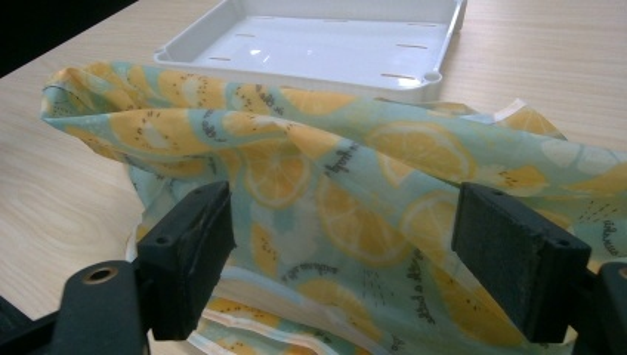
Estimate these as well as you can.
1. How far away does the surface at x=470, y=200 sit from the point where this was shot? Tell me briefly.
I'd say 9.1 cm.
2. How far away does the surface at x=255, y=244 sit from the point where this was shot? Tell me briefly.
I'd say 17.5 cm.
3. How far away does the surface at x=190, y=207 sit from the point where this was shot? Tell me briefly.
I'd say 8.2 cm.
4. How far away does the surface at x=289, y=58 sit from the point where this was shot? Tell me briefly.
I'd say 39.3 cm.
